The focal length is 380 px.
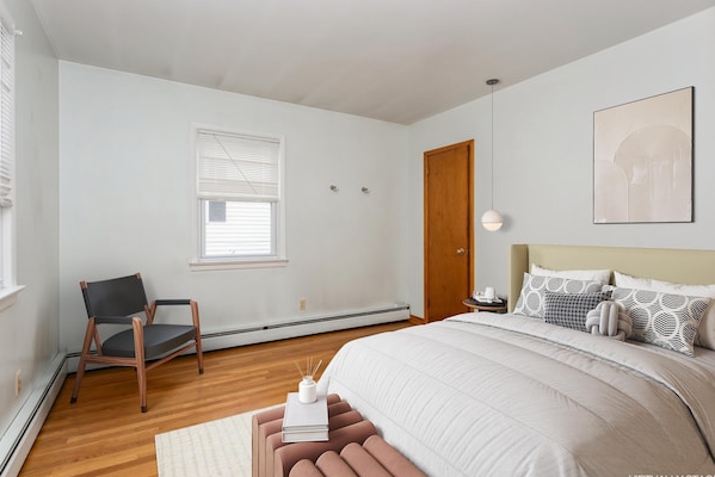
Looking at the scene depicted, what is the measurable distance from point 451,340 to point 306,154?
288 cm

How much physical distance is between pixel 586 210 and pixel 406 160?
2400 mm

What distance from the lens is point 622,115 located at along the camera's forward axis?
2860mm

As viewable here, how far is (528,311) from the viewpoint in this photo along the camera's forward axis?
277 centimetres

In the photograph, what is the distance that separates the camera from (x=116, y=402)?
104 inches

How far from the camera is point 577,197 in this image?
3.18 m

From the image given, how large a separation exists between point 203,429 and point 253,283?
1831mm

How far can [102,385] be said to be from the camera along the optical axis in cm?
292

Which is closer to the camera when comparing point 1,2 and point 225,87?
point 1,2

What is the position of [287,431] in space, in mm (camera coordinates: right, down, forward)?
(-274, 746, 1482)

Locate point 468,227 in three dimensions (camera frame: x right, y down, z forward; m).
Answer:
(1.20, -0.12, 4.16)

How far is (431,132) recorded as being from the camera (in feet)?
15.2

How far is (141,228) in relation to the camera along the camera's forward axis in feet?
11.2

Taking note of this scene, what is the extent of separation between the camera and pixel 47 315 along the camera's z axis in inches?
108

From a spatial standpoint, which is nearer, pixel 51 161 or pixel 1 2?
pixel 1 2

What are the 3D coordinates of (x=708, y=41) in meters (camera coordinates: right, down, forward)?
(2.22, -1.25, 2.45)

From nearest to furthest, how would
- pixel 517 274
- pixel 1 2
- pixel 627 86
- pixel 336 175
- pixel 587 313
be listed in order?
pixel 1 2 < pixel 587 313 < pixel 627 86 < pixel 517 274 < pixel 336 175

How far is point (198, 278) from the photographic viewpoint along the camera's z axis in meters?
3.69

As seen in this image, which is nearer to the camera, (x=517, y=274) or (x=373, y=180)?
(x=517, y=274)

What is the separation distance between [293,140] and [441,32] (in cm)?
204

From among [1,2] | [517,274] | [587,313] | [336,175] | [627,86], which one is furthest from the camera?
[336,175]

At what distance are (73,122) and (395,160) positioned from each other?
134 inches

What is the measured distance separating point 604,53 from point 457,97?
1.32 meters
